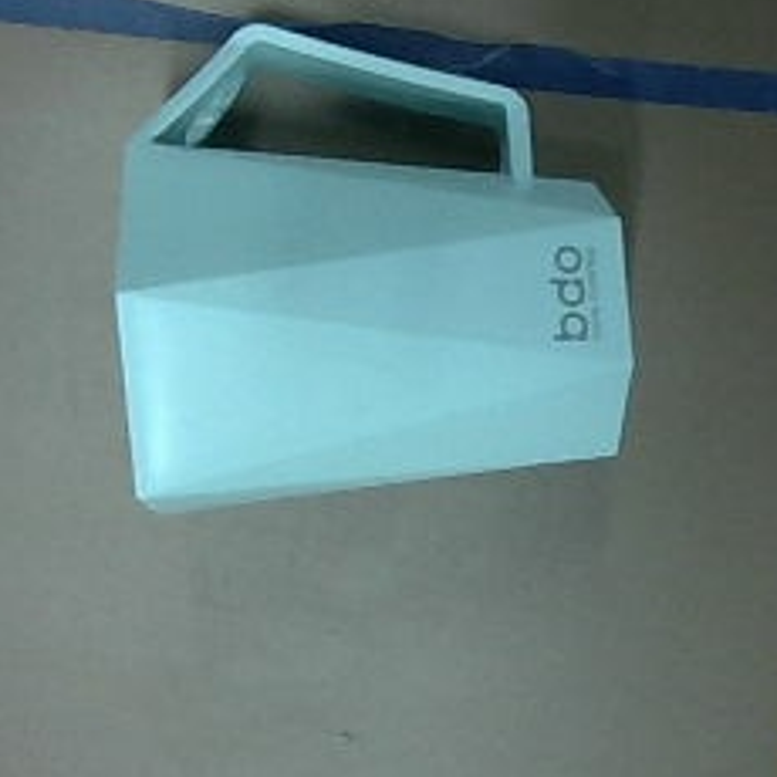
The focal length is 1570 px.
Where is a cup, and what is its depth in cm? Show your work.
Position in the image: (373, 339)
Opposite edges: (117, 278), (624, 224)
Apparent size = sqrt((624 - 117)^2 + (278 - 224)^2) = 510 px
Actual size ≈ 10.6 cm
Distance = focal length * actual size / apparent size = 1570 * 10.6 / 510 = 32.6 cm
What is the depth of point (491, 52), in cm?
37.7
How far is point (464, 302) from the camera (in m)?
0.326
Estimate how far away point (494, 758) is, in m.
0.425
